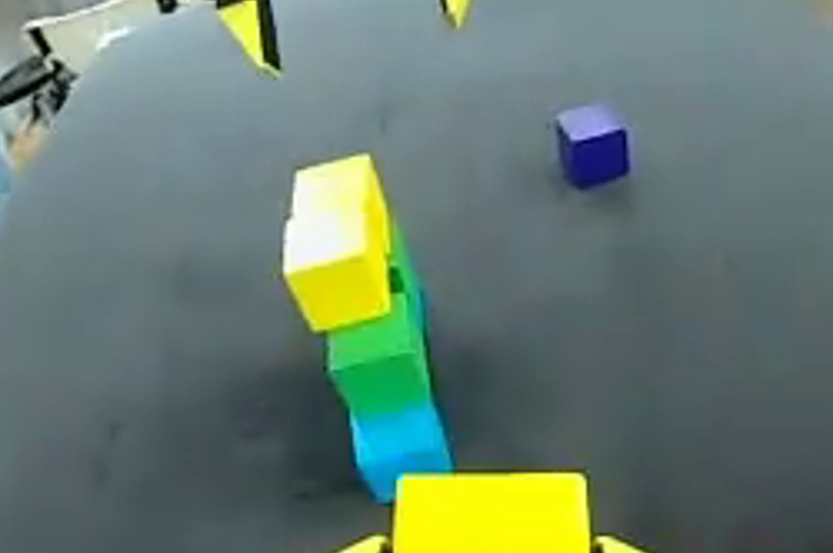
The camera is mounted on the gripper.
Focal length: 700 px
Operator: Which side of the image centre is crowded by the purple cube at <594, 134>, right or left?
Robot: right
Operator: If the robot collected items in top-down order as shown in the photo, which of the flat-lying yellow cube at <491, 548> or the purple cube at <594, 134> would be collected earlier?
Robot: the purple cube
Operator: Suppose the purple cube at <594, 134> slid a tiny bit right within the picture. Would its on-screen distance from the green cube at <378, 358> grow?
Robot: yes
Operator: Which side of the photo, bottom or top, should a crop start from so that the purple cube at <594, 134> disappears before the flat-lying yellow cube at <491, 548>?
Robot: top
